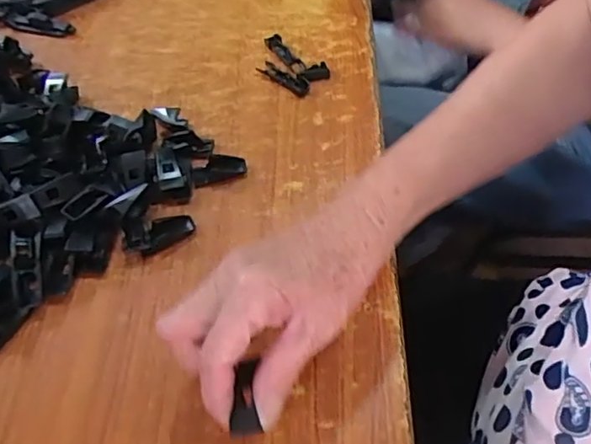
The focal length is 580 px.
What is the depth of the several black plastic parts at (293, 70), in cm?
53.6
